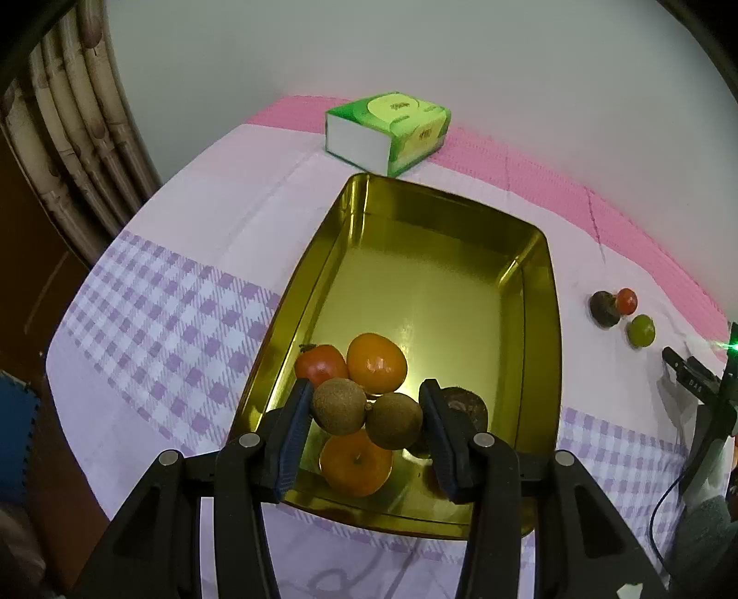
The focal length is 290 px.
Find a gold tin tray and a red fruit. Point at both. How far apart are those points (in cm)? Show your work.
Gold tin tray: pixel (537, 295), depth ≈ 20.5 cm
Red fruit: pixel (320, 363), depth ≈ 16.5 cm
Offset across the image ≈ 17.5 cm
Depth offset = 20.5 - 16.5 = 4.0 cm
Distance = √(offset across the image² + depth offset²) = √(17.5² + 4.0²) = 18.0 cm
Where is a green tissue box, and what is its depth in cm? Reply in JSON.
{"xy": [392, 131], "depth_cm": 24.2}
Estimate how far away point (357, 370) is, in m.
0.168
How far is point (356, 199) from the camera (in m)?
0.238
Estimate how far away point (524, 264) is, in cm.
23.8
